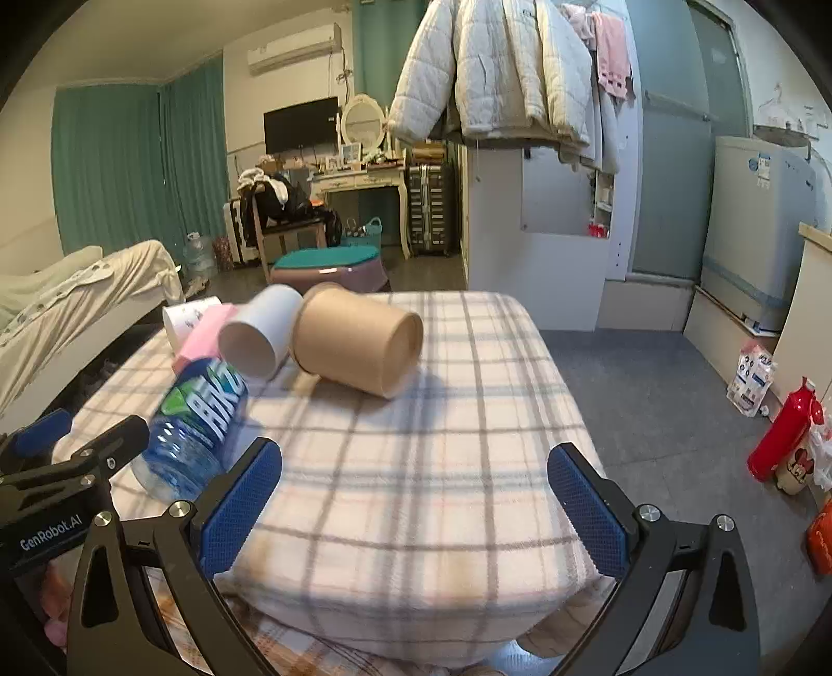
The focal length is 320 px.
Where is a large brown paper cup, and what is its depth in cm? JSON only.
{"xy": [351, 339], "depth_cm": 23.7}
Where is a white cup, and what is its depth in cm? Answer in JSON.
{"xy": [255, 339], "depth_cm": 27.5}
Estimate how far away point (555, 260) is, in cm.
118.7
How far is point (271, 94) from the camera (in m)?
2.029
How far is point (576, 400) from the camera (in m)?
0.972
